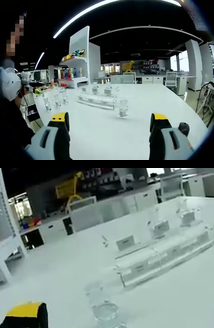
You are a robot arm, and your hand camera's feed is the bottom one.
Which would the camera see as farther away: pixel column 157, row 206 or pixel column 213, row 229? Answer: It would be pixel column 157, row 206.
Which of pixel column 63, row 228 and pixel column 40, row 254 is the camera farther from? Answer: Pixel column 63, row 228 is further away.
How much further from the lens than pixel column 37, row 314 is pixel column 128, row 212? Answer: Pixel column 128, row 212 is 4.0 feet farther back.
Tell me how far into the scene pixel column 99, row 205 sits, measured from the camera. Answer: Its depth is about 4.2 feet.
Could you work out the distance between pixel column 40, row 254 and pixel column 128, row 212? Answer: My estimate is 2.5 feet.
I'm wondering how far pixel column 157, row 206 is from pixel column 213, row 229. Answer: They're about 2.6 feet apart.
